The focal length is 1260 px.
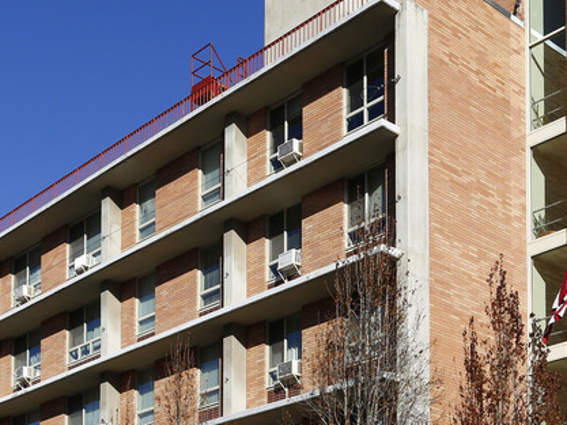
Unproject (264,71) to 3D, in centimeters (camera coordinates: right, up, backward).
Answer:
(-51, 367, -3339)

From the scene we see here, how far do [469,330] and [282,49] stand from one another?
10791 mm

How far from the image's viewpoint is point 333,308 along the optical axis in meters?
31.4

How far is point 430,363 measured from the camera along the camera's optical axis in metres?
29.5

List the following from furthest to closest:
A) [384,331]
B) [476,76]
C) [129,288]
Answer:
[129,288] → [476,76] → [384,331]

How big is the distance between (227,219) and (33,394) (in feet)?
36.9

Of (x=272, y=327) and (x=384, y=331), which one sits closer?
(x=384, y=331)

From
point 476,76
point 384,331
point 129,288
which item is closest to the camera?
point 384,331

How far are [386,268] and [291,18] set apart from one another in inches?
543

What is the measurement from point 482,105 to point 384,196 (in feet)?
13.7

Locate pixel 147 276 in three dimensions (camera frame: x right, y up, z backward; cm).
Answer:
(-424, -199, -3917)

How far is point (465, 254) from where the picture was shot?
3136cm

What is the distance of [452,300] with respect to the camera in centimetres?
3048

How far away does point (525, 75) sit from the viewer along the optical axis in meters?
35.2

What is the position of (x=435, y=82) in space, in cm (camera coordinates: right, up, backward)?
(372, 317, -3154)

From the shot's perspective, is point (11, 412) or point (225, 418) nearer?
point (225, 418)

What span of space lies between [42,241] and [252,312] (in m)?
13.5

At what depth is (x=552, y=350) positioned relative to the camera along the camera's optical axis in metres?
32.6

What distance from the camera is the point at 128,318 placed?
39458 millimetres

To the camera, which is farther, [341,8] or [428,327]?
[341,8]

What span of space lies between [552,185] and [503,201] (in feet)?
8.50

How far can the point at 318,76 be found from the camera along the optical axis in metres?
33.7

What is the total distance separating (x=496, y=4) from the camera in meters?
35.4
